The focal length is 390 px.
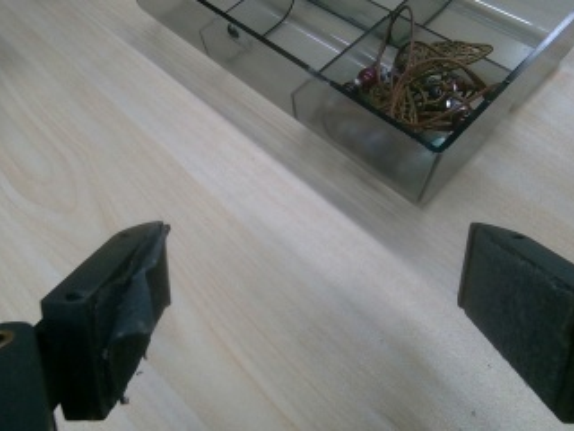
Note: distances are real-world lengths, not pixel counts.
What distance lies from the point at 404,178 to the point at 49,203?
0.151 metres

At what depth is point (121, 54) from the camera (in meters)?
0.209

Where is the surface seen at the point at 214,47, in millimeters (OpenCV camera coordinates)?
(-34, -77, 179)

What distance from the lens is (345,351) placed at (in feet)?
0.429

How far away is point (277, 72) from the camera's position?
0.147 m

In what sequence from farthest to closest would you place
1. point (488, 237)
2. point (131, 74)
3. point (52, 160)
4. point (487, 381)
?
point (131, 74)
point (52, 160)
point (487, 381)
point (488, 237)

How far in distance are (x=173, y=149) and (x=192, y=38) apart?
62mm

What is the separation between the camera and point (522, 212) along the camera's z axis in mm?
147

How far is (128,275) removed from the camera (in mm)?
73

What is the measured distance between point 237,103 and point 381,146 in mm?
82

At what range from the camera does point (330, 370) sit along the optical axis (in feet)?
0.422

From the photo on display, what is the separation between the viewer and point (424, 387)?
0.124m

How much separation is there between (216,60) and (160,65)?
32 millimetres

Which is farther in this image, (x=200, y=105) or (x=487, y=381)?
(x=200, y=105)

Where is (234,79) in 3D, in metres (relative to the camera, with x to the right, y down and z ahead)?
(-0.026, -0.067, 0.191)

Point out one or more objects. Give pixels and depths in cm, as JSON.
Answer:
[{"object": "jewellery", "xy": [426, 81], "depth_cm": 15.2}, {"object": "box", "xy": [399, 169], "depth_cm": 13.4}]

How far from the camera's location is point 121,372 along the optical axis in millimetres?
71

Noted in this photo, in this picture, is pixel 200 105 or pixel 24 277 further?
pixel 200 105
